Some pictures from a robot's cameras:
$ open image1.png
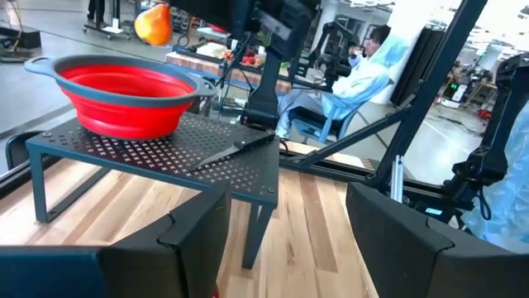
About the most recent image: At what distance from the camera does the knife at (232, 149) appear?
The camera is 16.6 inches from the knife at (232, 149).
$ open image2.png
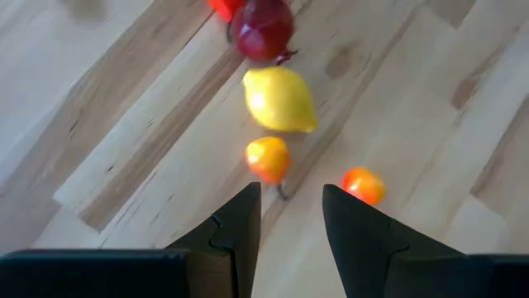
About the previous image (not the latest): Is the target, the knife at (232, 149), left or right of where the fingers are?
Looks like left.
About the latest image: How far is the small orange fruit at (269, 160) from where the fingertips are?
3.1 inches in a straight line.
